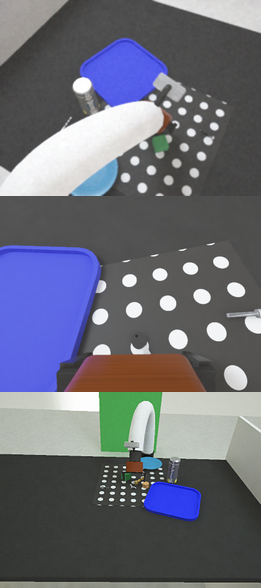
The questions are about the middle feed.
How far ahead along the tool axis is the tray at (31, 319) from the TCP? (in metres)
0.065 metres

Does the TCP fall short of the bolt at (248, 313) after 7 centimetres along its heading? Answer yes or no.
no

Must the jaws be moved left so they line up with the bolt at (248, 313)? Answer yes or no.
no

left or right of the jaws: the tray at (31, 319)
left

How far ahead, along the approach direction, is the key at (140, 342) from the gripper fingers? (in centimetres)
3.2 centimetres

